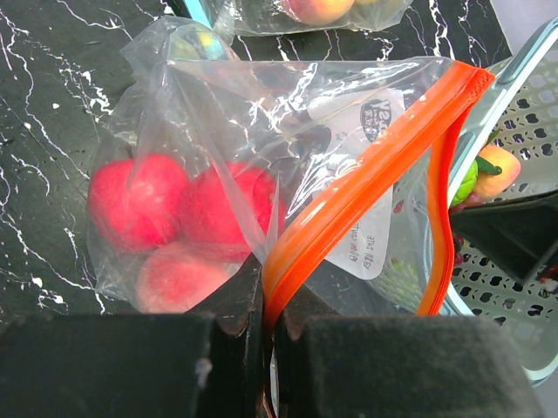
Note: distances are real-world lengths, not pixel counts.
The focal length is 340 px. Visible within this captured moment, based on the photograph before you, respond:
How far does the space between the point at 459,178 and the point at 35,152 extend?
0.328 meters

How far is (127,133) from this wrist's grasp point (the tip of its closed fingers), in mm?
207

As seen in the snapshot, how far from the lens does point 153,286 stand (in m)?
0.237

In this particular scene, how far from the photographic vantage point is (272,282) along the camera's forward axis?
0.093 metres

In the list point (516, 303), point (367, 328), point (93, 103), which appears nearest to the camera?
point (367, 328)

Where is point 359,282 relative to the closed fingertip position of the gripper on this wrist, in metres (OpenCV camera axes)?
(0.105, 0.066, 0.258)

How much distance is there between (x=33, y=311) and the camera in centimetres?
27.8

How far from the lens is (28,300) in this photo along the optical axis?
10.89 inches

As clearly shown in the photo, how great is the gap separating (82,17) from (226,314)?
32.0 cm

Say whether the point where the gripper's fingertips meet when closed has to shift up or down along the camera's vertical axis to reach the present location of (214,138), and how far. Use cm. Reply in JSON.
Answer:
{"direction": "up", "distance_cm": 7.5}

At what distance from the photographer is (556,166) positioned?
0.387 metres

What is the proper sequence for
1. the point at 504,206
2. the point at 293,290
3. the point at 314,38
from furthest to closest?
the point at 314,38 → the point at 504,206 → the point at 293,290

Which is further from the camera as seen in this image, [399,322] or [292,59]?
[292,59]

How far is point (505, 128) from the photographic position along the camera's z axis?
0.409 m

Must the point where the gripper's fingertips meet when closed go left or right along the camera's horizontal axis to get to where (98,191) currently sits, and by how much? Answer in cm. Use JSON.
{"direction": "left", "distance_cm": 12.5}

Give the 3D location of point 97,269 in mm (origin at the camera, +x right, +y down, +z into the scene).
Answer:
(-152, 50, 293)

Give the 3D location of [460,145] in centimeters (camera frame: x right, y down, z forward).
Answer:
(14.2, -5.0, 25.7)

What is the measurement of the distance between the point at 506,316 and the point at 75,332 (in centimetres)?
40.2

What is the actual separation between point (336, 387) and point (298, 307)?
5.4 centimetres

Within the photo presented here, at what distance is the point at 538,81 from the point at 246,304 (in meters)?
0.440

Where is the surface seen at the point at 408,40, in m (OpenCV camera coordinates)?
(0.173, -0.217, 0.431)

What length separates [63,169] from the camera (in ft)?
0.935

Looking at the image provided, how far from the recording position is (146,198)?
0.240 meters

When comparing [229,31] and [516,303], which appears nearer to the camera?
[229,31]

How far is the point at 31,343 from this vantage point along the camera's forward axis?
0.105 feet

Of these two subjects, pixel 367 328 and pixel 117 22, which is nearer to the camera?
pixel 367 328

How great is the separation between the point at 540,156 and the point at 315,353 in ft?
1.585
